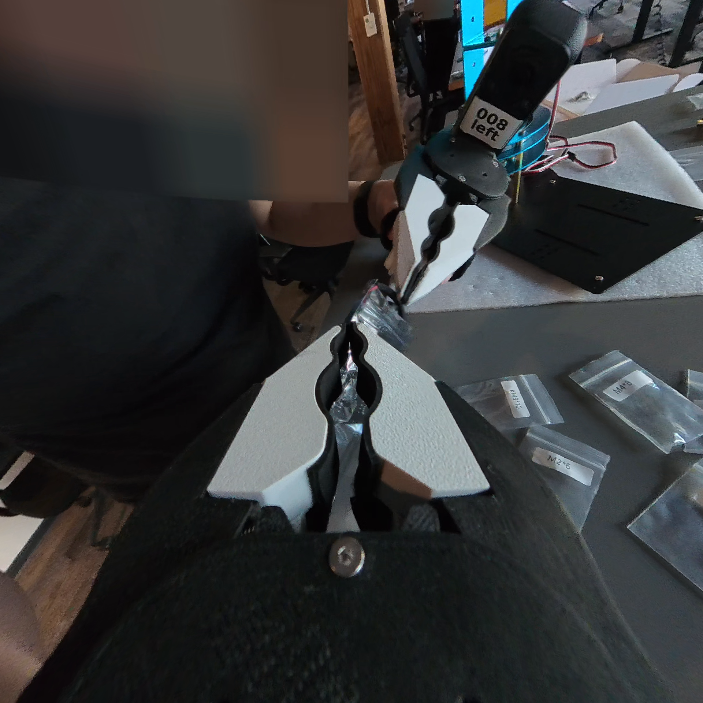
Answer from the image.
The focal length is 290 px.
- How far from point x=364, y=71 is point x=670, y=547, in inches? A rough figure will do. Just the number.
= 147
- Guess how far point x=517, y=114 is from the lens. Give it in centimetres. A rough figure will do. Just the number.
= 20
